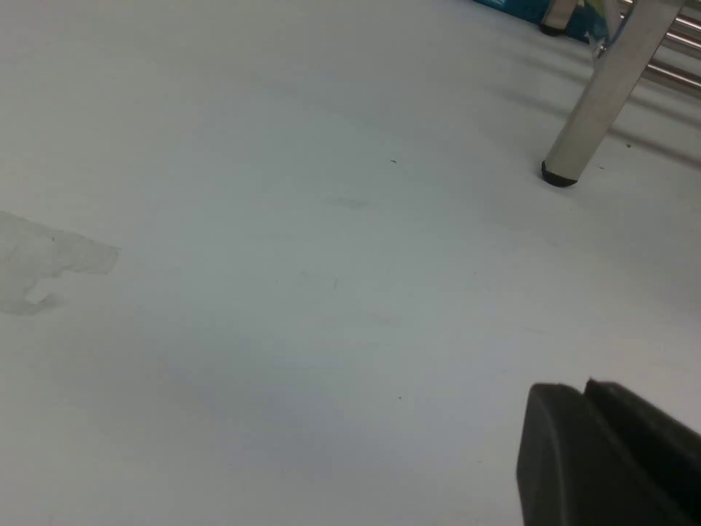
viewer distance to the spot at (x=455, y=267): 32.3 cm
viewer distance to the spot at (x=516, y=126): 44.7 cm
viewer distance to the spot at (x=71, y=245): 26.6 cm
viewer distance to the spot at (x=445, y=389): 26.6 cm
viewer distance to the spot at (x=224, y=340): 25.2 cm
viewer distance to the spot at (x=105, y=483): 20.2 cm
